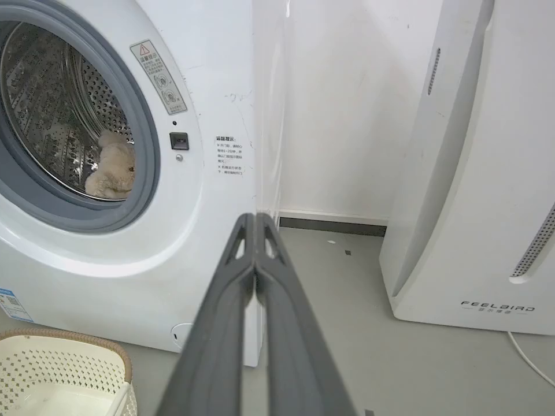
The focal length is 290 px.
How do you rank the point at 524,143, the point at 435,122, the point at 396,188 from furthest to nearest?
the point at 396,188 → the point at 435,122 → the point at 524,143

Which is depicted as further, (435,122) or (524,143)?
(435,122)

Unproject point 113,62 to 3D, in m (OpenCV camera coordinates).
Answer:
(-0.184, -0.164, 0.298)

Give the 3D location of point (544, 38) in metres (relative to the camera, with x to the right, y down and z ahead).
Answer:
(0.337, -0.214, 0.367)

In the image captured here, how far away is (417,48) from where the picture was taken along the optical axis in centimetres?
68.5

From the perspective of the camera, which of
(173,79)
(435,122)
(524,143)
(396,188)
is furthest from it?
(396,188)

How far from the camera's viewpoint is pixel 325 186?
2.966 feet

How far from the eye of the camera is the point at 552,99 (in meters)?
0.398

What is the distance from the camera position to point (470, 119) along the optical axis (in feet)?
1.456

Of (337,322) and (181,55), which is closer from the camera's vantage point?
(181,55)

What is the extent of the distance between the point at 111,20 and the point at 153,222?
26.1 centimetres

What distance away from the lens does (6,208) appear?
441 millimetres

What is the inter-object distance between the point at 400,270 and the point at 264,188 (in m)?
0.413

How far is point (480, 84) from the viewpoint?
16.45 inches

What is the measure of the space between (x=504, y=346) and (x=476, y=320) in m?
0.080

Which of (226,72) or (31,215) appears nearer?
(226,72)

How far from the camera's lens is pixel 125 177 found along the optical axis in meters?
0.554

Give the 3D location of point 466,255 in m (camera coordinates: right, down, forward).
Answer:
(0.347, 0.087, 0.549)

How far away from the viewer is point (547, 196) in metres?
0.465

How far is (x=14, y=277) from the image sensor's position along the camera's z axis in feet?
1.672

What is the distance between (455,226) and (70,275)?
0.693 m

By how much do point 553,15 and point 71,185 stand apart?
2.576ft

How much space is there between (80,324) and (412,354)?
71.5 cm
